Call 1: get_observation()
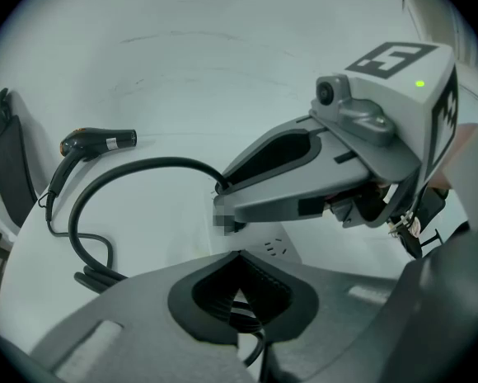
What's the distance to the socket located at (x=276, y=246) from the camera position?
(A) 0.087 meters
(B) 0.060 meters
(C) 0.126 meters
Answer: C
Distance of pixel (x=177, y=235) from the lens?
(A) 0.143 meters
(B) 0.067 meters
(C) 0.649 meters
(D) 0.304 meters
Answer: A
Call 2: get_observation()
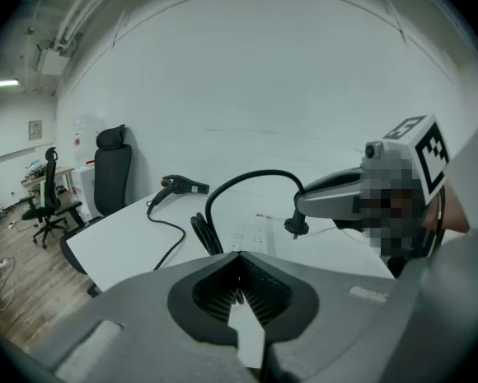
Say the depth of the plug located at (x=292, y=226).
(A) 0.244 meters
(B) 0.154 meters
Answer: B
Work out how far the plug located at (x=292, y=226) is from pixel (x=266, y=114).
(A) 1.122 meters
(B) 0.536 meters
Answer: B
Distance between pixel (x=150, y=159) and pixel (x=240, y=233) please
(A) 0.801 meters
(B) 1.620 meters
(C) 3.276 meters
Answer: A
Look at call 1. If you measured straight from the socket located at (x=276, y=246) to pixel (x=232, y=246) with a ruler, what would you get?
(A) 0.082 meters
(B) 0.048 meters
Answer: B
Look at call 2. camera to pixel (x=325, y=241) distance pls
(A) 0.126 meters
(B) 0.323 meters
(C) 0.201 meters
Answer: B
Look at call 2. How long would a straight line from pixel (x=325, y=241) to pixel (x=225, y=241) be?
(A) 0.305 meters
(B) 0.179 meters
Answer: A
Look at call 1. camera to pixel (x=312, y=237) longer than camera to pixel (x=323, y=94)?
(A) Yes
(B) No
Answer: A
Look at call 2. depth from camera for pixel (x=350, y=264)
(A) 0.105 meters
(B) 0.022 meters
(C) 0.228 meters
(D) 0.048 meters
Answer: C
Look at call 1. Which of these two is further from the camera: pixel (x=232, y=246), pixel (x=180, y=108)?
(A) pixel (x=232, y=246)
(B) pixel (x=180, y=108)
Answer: B
